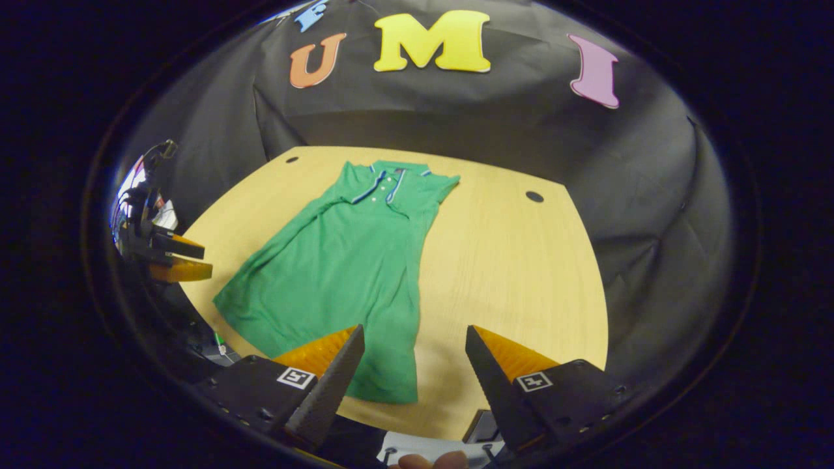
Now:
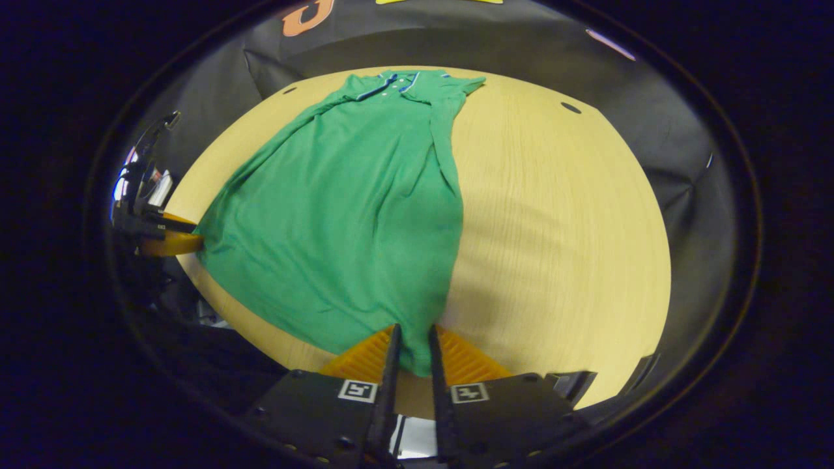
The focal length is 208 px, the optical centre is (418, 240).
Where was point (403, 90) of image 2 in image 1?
[389, 195]
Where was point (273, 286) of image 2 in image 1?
hidden
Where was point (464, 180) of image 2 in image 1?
[425, 297]
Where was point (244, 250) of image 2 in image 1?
[271, 325]
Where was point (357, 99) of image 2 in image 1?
[351, 202]
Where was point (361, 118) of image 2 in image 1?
[355, 230]
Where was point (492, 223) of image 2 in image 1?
[440, 327]
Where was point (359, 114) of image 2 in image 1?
[354, 224]
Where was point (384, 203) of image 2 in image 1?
[371, 312]
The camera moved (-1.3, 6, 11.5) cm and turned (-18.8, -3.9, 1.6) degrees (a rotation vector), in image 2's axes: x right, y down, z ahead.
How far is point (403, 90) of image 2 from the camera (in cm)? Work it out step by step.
Match in image 1: (389, 195)
Lens distortion: too large to triangulate
Estimated depth ≈ 27.7 cm
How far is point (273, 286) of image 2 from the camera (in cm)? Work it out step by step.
Match in image 1: hidden, so can't triangulate
Estimated depth ≈ 15.5 cm
